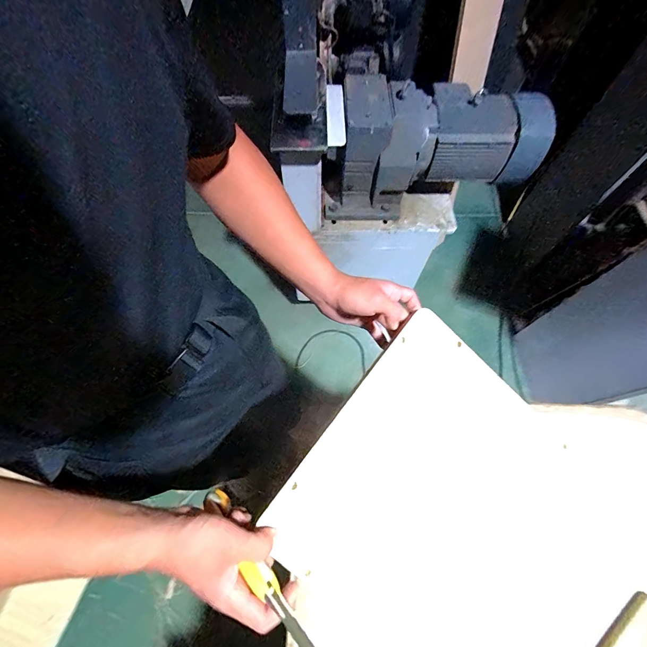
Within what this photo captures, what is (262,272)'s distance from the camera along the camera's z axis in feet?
5.503

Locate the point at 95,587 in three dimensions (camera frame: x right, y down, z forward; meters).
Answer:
(-0.837, 0.967, 1.189)

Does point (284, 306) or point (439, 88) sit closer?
point (439, 88)

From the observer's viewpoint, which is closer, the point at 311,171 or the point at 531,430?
the point at 531,430

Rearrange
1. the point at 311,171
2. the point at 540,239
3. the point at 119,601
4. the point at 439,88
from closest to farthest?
the point at 311,171, the point at 439,88, the point at 119,601, the point at 540,239

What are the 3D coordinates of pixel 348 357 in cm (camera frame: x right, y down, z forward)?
(12.2, 16.6, 157.0)

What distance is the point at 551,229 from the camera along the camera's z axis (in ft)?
5.621

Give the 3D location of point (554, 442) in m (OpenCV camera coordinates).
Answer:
(0.336, 0.174, 0.472)

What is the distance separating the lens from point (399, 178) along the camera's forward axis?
3.293 ft

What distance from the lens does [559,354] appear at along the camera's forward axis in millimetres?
1359

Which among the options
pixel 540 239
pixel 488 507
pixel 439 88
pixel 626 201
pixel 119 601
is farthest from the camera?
pixel 540 239

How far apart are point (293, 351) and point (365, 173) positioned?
88.2cm

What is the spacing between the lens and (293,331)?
1.617 m

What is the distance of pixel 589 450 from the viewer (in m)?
0.481

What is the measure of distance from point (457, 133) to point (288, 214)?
74.5cm

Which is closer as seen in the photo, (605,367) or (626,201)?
(605,367)

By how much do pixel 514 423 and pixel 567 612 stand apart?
0.249 meters

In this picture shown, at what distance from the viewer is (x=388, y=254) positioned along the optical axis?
1.140 m

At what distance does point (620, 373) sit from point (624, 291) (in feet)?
0.944

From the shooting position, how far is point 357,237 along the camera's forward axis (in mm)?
1122

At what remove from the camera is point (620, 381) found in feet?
3.692

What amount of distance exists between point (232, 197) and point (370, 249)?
0.780 m

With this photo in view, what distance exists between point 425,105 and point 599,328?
3.352 ft
